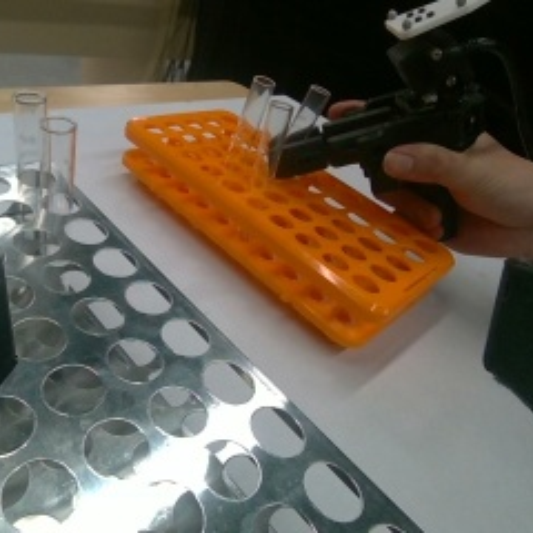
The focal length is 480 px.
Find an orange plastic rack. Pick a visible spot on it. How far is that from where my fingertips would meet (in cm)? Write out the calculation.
Where the fingertips would meet: pixel (240, 275), depth ≈ 11.2 cm
Orange plastic rack: pixel (336, 254), depth ≈ 30.3 cm
Ahead = object depth − fingertip depth = 30.3 − 11.2 = 19.1 cm
Right of the fingertips ≈ 7.7 cm
Down from the fingertips ≈ -1.0 cm
Straight-line distance = √(ahead² + right² + down²) = √(19.1² + 7.7² + (-1.0)²) = 20.6 cm
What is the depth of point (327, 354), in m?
0.301
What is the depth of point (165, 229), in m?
0.361
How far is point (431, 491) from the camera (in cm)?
24.0
